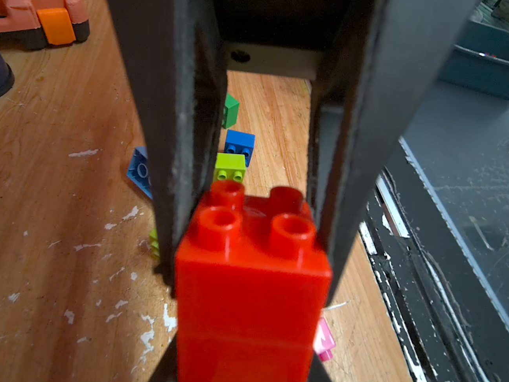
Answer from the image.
Q1. What's the approach-axis offset to the small blue brick at pixel column 239, row 141 from the fingertips? Give it in millimetres. Format: JSON
A1. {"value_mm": 213}

